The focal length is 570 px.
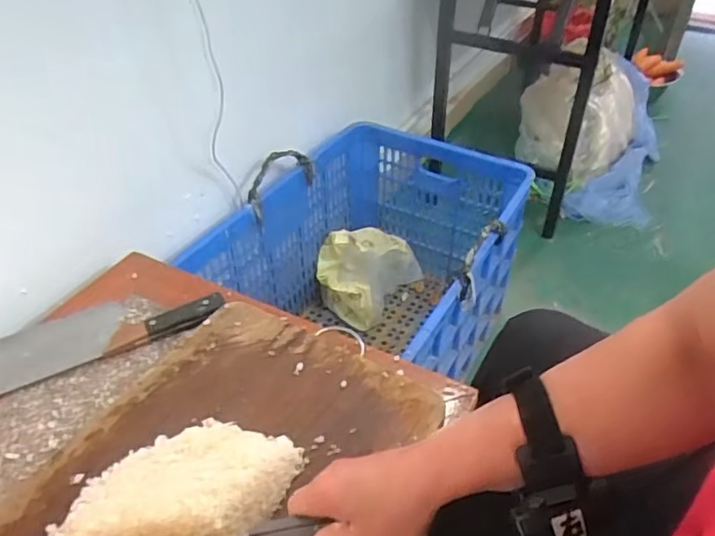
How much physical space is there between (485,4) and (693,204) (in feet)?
3.26

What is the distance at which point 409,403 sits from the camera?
0.56m

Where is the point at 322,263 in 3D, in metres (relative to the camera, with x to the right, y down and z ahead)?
(-0.077, -0.010, 1.272)

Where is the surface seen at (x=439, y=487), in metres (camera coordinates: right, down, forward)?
(0.049, 0.132, 0.339)

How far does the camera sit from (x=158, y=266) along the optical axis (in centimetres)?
76.3

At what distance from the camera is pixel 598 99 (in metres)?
1.93

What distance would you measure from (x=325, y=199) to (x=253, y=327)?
63.0cm

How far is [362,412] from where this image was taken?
0.56m

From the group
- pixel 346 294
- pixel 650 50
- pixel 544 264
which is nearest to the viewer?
pixel 346 294

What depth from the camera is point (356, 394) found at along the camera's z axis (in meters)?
0.57

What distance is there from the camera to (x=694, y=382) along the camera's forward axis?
30.7cm

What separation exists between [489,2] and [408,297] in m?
0.77

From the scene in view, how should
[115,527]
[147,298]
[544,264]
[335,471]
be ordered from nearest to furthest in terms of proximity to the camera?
1. [335,471]
2. [115,527]
3. [147,298]
4. [544,264]

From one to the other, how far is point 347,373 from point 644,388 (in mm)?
323

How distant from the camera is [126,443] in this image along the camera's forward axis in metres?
0.53

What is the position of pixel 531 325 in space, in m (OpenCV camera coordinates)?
(0.190, 0.063, 0.610)

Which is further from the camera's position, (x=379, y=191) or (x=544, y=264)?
(x=544, y=264)

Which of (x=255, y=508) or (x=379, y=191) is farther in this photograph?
(x=379, y=191)

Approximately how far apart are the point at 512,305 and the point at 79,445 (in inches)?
44.37

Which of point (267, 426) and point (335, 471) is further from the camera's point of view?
point (267, 426)

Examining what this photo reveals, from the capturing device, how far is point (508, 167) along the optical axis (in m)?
1.17

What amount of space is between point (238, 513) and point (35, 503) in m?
0.19

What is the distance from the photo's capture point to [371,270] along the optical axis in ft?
4.30
